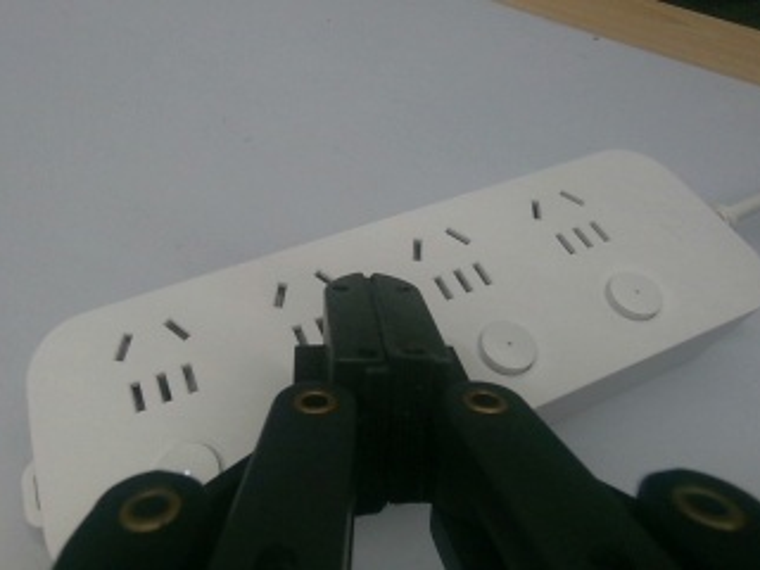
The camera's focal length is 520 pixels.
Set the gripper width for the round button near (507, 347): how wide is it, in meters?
0.014m
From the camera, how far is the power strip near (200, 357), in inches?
5.0in
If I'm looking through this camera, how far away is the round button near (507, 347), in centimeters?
13.1cm
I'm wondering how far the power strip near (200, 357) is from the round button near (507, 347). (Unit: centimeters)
7.7cm
